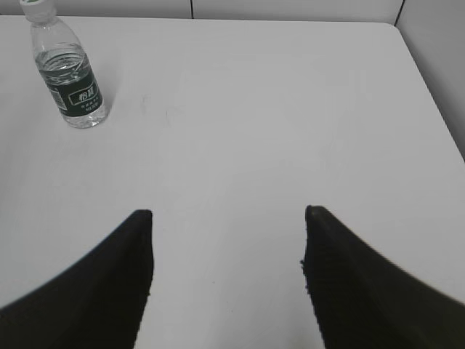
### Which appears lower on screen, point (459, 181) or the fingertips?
the fingertips

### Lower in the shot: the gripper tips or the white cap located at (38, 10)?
the gripper tips

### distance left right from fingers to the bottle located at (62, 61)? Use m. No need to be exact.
left 0.18 m

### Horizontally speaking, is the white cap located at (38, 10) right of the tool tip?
no

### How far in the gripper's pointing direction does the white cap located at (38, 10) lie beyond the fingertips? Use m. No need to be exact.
0.31 m

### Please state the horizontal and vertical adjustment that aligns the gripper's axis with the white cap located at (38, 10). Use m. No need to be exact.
left 0.19 m / up 0.06 m

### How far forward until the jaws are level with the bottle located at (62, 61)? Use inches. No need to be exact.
13 in

